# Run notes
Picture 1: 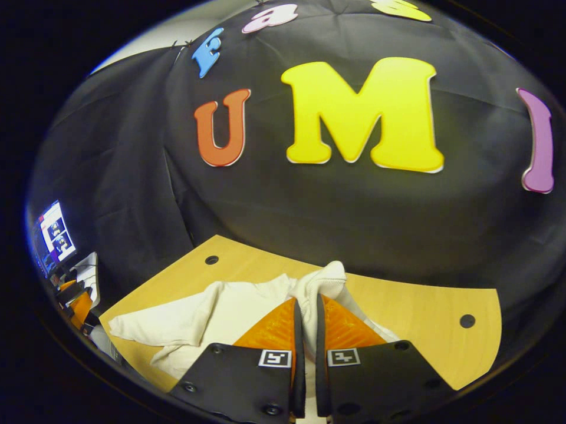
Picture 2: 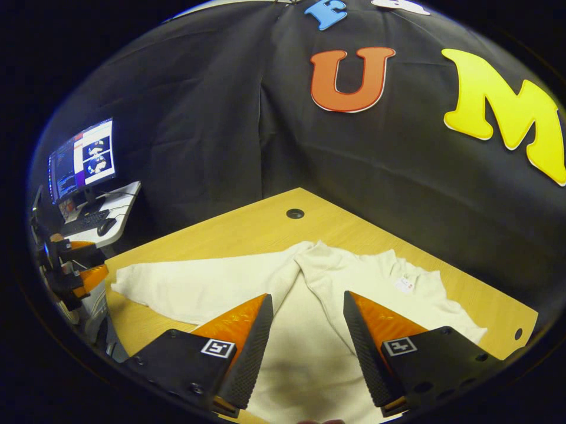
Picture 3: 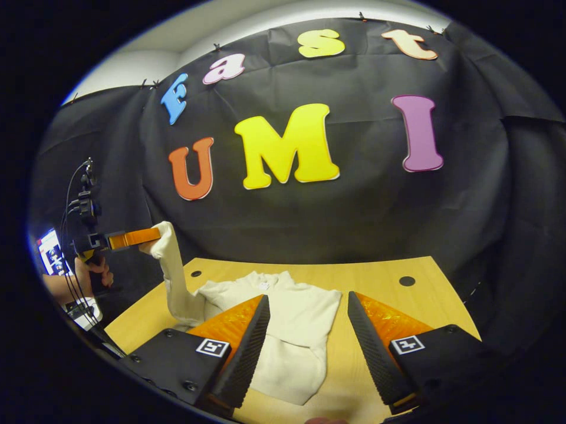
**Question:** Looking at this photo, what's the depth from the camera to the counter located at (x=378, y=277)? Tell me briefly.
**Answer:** Depth: 0.545 metres.

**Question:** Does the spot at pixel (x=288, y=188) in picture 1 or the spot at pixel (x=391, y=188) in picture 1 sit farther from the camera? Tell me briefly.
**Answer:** My answer is the spot at pixel (x=288, y=188) in picture 1.

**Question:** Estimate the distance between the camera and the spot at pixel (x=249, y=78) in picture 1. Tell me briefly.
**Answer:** Its depth is about 0.417 metres.

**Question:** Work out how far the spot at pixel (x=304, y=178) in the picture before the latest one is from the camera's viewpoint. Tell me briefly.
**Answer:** It's 0.737 metres away.

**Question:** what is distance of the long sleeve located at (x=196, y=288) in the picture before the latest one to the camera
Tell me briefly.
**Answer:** Maybe 0.325 metres.

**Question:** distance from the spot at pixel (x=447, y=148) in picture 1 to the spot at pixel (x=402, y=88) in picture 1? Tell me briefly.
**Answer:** It comes to 0.171 metres.

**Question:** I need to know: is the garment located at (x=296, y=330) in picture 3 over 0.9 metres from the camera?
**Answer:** No.

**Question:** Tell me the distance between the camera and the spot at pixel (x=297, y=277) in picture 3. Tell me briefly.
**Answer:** 0.653 metres, roughly.

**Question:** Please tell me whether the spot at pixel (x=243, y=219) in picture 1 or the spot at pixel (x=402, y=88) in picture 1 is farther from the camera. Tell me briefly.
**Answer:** The spot at pixel (x=243, y=219) in picture 1 sits farther back.

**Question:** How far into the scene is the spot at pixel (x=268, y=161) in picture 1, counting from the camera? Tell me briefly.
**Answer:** Roughly 0.516 metres.

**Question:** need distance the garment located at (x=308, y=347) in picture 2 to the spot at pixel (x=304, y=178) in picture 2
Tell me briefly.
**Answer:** Estimated: 0.651 metres.

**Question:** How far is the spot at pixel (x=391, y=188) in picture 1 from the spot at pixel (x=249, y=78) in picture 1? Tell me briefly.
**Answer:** I get 0.523 metres.

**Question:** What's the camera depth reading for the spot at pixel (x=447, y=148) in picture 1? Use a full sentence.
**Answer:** The spot at pixel (x=447, y=148) in picture 1 sits about 0.254 metres away.

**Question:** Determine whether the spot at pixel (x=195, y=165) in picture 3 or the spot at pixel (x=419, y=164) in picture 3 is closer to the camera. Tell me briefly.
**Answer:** The spot at pixel (x=419, y=164) in picture 3, I think.

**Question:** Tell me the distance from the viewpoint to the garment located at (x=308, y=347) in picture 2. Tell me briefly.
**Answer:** Close to 0.213 metres.

